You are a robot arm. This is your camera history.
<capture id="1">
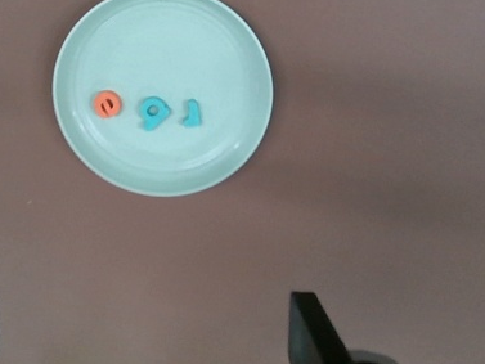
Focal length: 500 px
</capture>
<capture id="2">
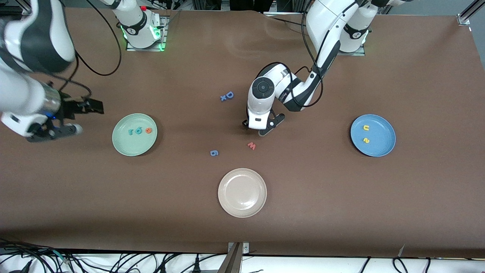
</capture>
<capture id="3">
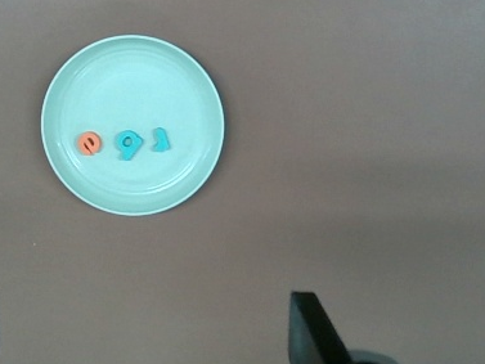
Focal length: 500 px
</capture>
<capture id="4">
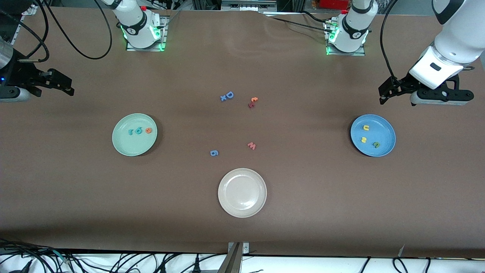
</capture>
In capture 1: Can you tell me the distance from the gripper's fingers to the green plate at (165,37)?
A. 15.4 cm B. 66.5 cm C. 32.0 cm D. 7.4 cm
C
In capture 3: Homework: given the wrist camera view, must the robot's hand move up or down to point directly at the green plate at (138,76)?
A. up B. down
A
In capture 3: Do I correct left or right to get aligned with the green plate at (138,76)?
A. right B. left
B
